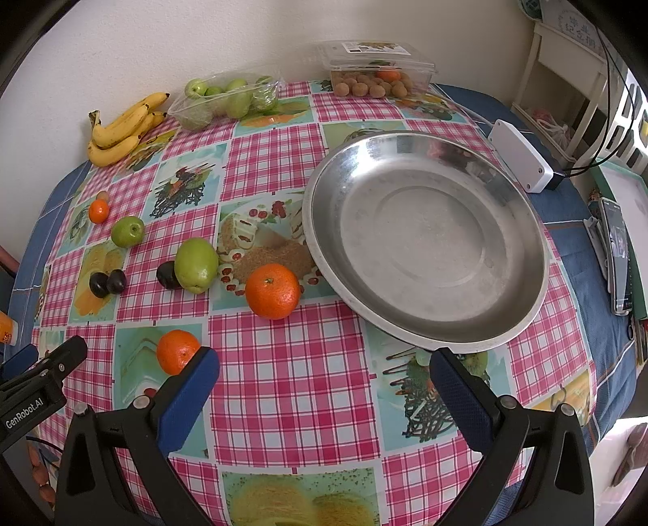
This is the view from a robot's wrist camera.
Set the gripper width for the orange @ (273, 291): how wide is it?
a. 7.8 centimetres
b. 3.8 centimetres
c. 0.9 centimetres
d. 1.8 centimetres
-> b
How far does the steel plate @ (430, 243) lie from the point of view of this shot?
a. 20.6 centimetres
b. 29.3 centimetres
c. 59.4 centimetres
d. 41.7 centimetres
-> a
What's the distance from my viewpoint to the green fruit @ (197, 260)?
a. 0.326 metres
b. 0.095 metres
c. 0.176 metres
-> c
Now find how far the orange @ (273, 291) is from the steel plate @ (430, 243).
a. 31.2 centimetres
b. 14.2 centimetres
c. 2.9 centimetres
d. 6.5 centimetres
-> b
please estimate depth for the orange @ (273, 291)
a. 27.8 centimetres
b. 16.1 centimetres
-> b
